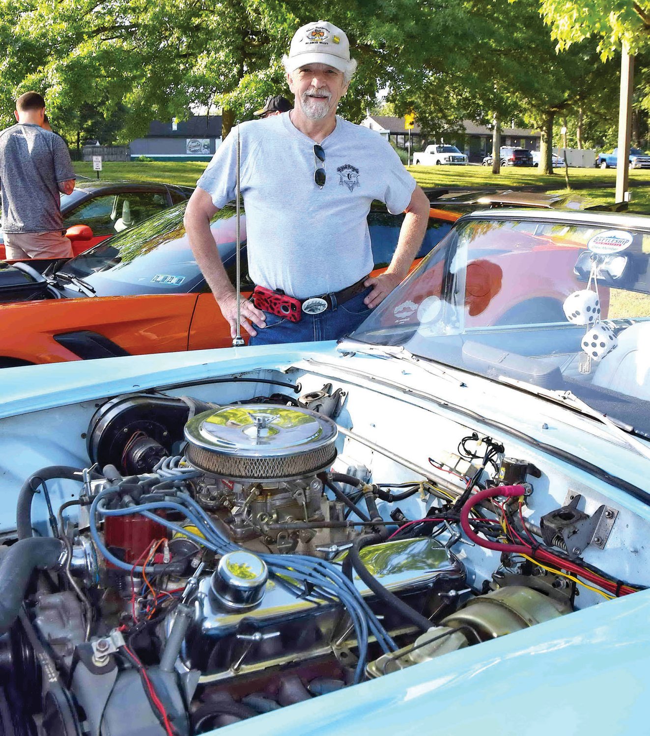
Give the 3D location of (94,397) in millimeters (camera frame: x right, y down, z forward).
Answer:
(-766, 97, 2607)

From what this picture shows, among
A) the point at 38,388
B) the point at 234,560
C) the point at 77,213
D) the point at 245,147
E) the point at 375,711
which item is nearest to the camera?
the point at 375,711

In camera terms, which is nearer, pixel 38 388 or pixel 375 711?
pixel 375 711

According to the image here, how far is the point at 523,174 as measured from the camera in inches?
1367

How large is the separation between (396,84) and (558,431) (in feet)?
34.8

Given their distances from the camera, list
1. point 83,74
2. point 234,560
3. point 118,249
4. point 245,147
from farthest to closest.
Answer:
point 83,74
point 118,249
point 245,147
point 234,560

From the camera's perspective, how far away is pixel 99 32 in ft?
39.2

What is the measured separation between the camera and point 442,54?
11250mm

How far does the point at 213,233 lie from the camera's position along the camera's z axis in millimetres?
4824

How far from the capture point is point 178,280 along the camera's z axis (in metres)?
4.65

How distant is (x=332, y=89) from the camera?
3.32 metres

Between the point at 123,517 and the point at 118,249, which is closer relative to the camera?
the point at 123,517

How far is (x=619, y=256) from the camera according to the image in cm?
247

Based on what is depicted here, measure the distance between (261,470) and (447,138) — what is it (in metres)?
16.1

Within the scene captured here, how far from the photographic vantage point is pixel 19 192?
6422mm

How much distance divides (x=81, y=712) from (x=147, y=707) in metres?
0.14

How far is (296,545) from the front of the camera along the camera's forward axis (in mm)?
2020

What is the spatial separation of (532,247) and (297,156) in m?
1.12

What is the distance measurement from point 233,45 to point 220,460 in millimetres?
10139

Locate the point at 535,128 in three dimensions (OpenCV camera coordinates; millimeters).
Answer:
(9946, -11352, 37188)

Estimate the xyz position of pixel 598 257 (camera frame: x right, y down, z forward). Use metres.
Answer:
(0.88, -0.35, 2.52)

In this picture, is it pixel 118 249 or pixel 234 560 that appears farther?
pixel 118 249

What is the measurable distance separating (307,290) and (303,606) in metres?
1.92
